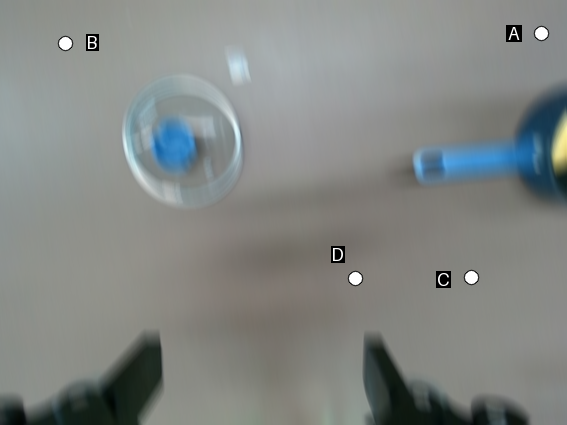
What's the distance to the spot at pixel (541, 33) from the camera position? Around 461 mm.
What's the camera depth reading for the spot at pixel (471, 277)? Around 552 mm.
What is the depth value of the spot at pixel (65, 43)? Around 477 mm.
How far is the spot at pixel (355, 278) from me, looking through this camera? Around 558 mm.
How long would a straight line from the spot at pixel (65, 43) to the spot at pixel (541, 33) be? Around 655 mm.
